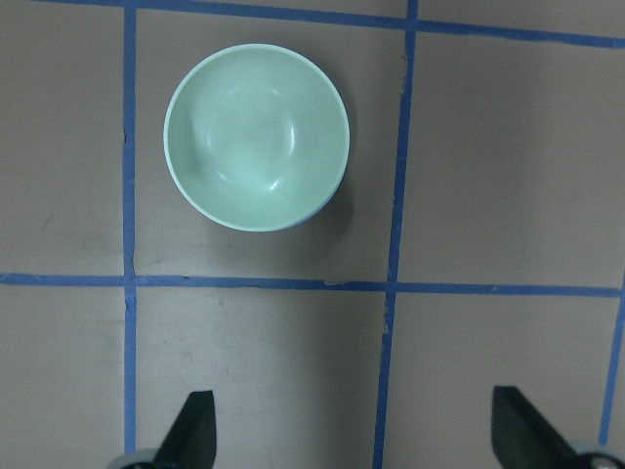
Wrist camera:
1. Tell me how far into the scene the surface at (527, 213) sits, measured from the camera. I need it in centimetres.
43.6cm.
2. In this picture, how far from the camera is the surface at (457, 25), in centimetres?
40.7cm.
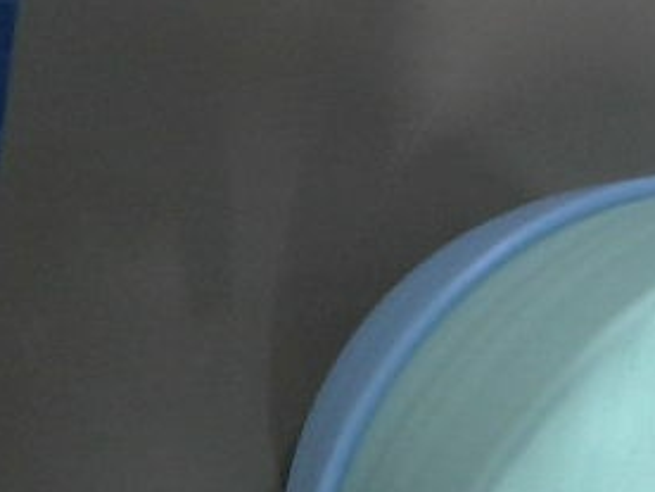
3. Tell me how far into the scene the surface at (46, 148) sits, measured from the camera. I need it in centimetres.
19.5cm.
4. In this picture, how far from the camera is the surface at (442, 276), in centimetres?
18.2cm.
